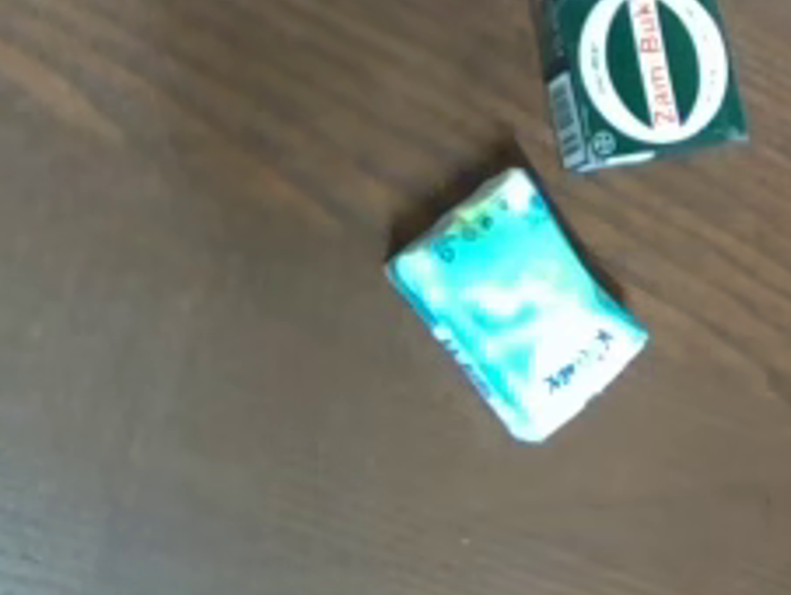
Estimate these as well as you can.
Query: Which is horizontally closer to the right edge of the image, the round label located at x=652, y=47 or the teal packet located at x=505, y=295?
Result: The round label.
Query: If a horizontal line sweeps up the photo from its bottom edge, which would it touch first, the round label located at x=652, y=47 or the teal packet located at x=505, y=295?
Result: The teal packet.
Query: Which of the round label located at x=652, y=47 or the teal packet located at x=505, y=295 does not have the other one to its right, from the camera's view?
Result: The round label.
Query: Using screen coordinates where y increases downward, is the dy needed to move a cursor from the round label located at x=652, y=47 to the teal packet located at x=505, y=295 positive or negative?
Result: Positive.
